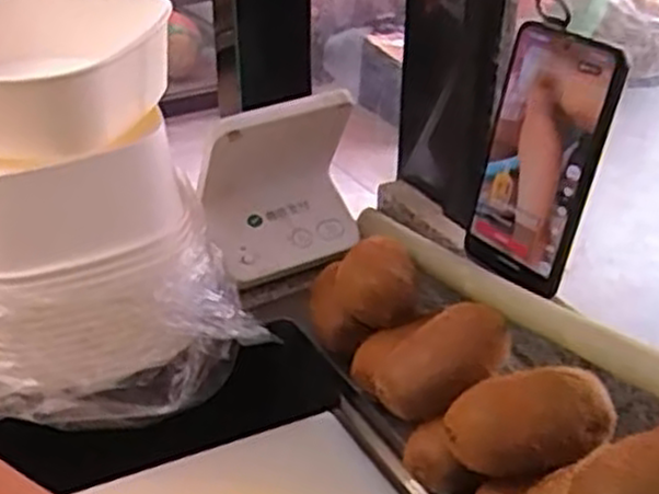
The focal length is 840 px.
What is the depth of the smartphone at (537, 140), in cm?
52.1
